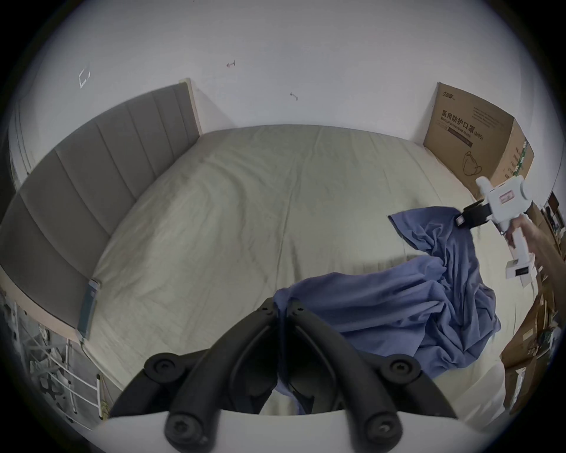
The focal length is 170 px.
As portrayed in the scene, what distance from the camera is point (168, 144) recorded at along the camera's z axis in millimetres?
586

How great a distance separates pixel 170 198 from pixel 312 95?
2.822ft

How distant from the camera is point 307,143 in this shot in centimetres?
63.1

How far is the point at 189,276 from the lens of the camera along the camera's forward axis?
0.897 ft

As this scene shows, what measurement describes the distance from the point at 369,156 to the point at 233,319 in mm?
682

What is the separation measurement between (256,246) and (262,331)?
24.5 cm

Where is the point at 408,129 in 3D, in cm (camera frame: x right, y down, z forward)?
(81.5, -64.2, 77.0)

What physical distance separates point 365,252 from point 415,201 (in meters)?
0.281

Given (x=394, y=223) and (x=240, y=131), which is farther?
(x=240, y=131)

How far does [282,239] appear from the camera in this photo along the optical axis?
1.060 feet

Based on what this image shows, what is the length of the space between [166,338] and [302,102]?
42.93 inches

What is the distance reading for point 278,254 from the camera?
301 mm

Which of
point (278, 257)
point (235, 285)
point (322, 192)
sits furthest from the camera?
point (322, 192)

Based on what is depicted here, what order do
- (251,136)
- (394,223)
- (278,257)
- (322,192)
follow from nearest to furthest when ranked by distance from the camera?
(278,257), (394,223), (322,192), (251,136)

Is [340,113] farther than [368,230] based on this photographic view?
Yes

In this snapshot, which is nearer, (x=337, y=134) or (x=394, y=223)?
(x=394, y=223)

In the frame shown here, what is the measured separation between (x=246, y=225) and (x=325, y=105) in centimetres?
85.3

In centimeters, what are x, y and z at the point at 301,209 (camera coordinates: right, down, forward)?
(4.1, -4.1, 37.6)

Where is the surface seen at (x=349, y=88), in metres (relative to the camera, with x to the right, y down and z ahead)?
(0.362, -0.762, 0.664)

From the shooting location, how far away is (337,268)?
10.95 inches

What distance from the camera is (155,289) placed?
9.86 inches

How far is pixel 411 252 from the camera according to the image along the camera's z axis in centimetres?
28.7

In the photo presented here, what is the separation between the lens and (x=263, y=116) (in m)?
0.836
